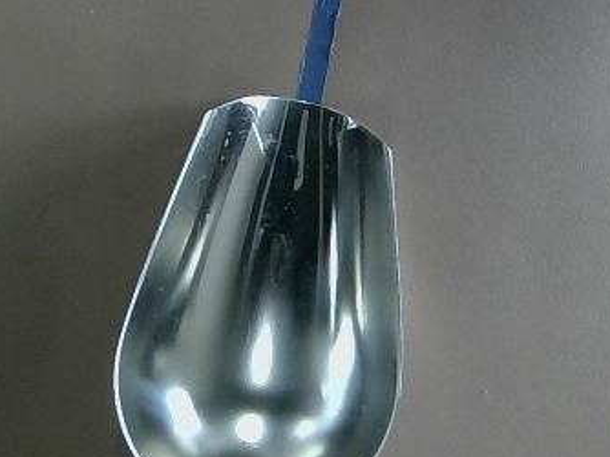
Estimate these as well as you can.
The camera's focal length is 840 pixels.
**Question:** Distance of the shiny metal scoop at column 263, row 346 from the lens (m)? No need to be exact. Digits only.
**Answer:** 0.30

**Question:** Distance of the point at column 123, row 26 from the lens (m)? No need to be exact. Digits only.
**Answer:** 0.32

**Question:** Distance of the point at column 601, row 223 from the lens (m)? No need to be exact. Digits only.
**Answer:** 0.33

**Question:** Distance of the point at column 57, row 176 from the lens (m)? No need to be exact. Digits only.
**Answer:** 0.32

